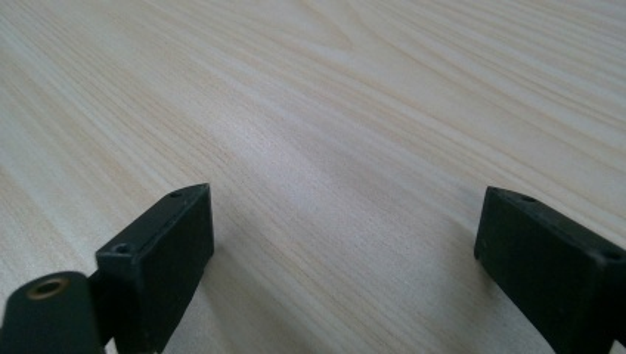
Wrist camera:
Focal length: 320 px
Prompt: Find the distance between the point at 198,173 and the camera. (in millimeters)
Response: roughly 115 mm

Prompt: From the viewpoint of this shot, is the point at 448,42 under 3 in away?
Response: no

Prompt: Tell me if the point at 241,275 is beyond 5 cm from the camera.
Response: yes

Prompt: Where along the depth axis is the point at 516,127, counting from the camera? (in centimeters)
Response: roughly 12.3 cm

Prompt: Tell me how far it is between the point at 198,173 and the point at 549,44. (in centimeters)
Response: roughly 16.3 cm

